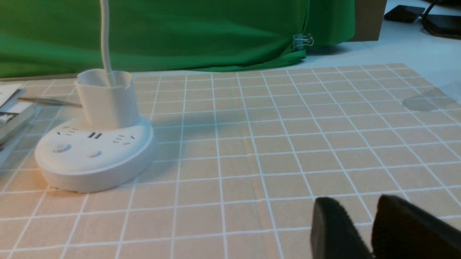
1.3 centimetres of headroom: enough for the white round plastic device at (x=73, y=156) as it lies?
nope
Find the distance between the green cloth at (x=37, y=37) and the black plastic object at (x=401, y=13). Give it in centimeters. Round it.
About 91 centimetres.
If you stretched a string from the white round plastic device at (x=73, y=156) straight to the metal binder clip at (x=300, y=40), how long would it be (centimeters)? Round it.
It comes to 47 centimetres.
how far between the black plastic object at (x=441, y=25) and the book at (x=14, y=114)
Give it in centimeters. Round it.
I'd say 93 centimetres.
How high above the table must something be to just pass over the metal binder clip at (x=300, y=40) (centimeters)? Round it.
Its top is 5 centimetres up.
